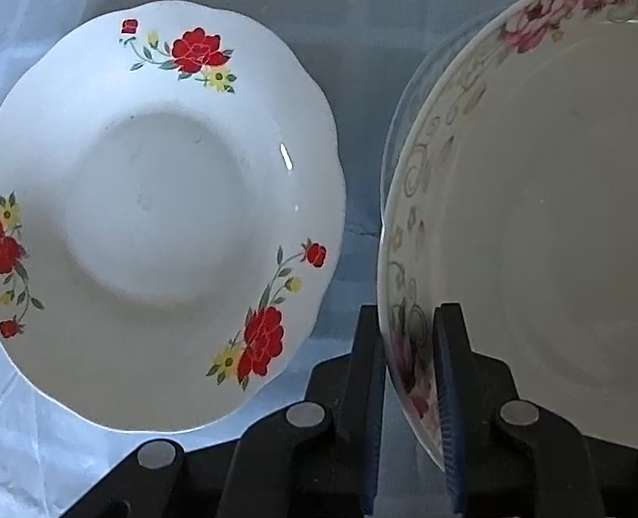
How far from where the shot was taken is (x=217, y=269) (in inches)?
8.04

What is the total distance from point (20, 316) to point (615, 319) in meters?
0.24

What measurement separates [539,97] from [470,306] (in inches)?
2.54

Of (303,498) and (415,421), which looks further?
(415,421)

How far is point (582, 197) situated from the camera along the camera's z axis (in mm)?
134

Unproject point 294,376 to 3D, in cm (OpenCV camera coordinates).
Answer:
(-1.1, 4.9, 19.9)

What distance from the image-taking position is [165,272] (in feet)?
0.68

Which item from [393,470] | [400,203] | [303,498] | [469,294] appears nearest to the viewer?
[303,498]

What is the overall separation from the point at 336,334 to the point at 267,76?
0.11 m

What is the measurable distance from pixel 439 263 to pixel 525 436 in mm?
65

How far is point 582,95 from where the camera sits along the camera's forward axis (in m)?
0.12

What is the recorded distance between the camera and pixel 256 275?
0.641ft

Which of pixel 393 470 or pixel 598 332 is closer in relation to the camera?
pixel 598 332

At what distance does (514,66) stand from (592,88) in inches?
1.23

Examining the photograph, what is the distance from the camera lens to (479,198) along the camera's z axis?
130 millimetres

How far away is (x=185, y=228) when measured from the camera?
0.21 metres

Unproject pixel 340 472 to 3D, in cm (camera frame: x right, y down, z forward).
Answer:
(0.2, 3.5, 7.4)

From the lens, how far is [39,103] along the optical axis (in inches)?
7.70

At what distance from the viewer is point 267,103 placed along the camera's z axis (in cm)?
19.1

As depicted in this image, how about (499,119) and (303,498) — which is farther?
(499,119)

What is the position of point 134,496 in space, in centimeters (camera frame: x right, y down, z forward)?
(-2.9, 3.7, 6.5)

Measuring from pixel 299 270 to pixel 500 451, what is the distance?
0.381 ft

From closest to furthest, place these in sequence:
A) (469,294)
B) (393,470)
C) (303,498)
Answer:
(303,498) < (469,294) < (393,470)
